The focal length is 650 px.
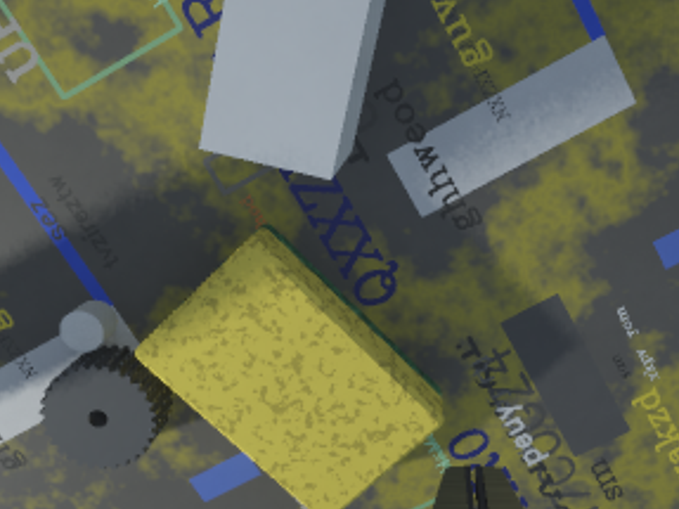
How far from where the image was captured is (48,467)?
1.005 ft

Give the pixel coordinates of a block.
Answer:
(296,27)

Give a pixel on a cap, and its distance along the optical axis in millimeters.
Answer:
[88, 325], 270 millimeters

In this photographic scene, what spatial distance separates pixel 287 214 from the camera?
0.260m

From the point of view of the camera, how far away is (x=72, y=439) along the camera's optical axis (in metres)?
0.278

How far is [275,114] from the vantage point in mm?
187

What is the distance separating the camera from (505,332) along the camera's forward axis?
264 millimetres

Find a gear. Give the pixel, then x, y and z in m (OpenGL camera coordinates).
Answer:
(105, 408), at (-0.089, -0.059, -0.272)

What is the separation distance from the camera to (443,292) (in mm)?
262

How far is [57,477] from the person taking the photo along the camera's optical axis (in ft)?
1.008

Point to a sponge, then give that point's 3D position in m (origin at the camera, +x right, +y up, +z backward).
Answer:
[294, 375], at (-0.015, -0.045, -0.252)

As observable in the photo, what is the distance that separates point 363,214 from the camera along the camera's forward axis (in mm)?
257

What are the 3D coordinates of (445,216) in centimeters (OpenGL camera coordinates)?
(4.3, 1.5, -25.3)
